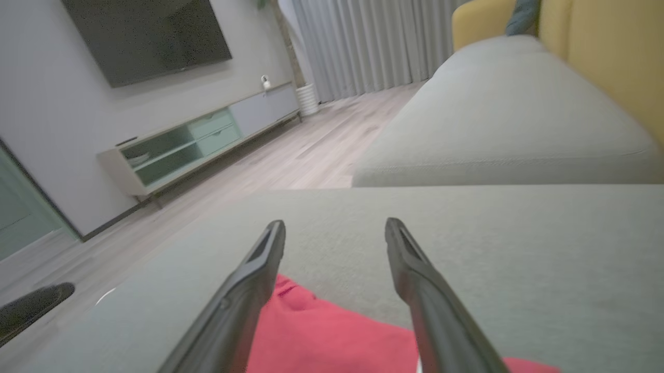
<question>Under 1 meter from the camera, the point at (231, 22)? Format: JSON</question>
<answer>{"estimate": false}</answer>
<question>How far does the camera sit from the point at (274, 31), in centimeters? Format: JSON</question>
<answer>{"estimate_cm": 308.9}</answer>
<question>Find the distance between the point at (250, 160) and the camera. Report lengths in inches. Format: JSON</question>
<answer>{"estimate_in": 92.7}</answer>
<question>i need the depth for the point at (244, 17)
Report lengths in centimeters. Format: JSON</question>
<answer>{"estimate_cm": 272.6}</answer>
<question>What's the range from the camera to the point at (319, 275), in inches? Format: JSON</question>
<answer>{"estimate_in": 10.5}</answer>
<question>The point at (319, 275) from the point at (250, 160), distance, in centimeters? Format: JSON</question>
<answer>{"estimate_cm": 227.0}</answer>
